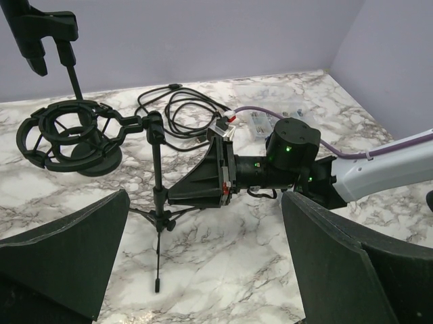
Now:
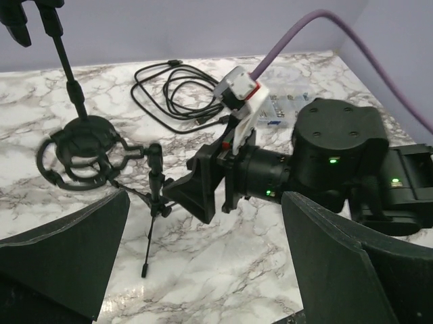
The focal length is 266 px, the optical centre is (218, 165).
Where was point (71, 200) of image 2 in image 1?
hidden
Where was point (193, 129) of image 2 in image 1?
[194, 146]
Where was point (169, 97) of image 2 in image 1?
[171, 118]
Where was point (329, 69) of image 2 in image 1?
[321, 87]
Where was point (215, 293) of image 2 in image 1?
[222, 302]
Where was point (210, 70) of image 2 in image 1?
[208, 92]
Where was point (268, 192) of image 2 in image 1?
moved
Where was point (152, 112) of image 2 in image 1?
hidden
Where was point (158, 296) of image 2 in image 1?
[167, 307]
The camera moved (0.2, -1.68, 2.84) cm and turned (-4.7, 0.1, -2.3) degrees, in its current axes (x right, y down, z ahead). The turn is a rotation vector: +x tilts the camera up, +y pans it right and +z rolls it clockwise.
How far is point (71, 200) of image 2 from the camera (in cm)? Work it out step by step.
In image 1: hidden, so can't triangulate
Estimated depth ≈ 49.7 cm
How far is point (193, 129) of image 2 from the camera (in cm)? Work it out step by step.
In image 1: (194, 146)
Lens distortion: small
Without the rotation = (194, 146) rotated by (4.7, -0.1, 2.3) degrees = (195, 123)
Parallax in y = 123 - 129 = -6 px, too small to triangulate
Estimated depth ≈ 64.5 cm
